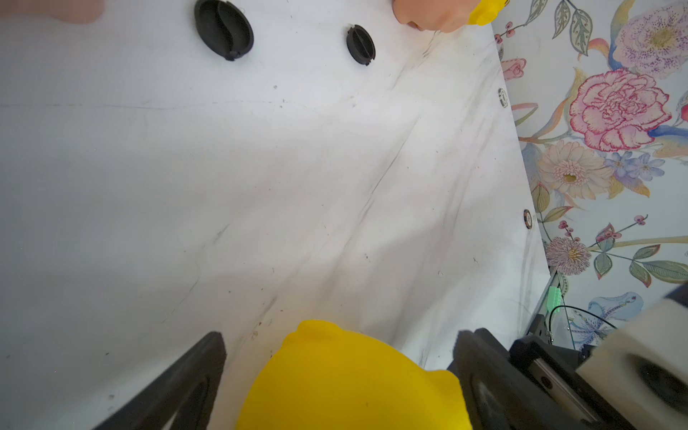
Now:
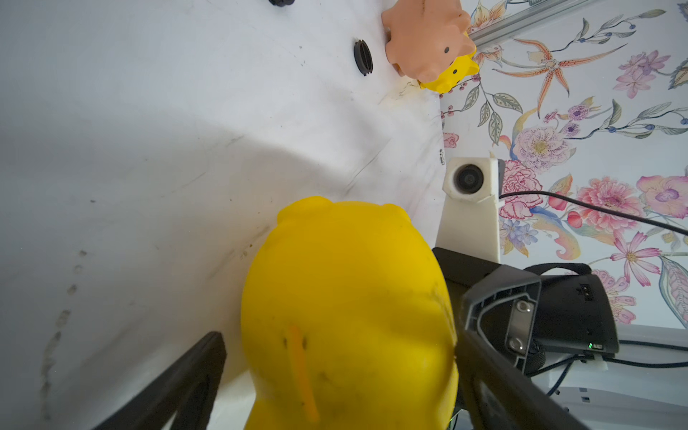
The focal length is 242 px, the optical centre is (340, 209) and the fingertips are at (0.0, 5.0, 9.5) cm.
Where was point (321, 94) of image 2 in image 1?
[310, 126]
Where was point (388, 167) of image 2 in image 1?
[419, 154]
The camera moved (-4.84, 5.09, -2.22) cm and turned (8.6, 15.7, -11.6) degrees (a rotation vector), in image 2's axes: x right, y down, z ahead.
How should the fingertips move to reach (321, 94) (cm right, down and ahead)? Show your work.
Match in image 1: (310, 126)
Lens distortion: small
With the camera's turn undone = (310, 126) rotated by (-8.6, -15.7, 11.6) degrees = (256, 150)
Shift in x = 256 - 321 = -65 px
Pixels from centre = 256 - 340 = -84 px
Depth = (focal length * move right - pixels from centre * move ahead) / shift = (242 * (-4.84) - (-84) * (-2.22)) / (-65) = (-1171.28 - 186.48) / (-65) = -1357.76 / (-65) = 20.9 cm
Right of the camera: about -1.7 cm
Down from the camera: about -9.4 cm
From the fingertips = (right, down, depth) - fingertips = (-1.7, -9.4, 20.9) - (0.0, 5.0, 9.5) = (-1.7, -14.4, 11.4) cm
Between the fingers? no
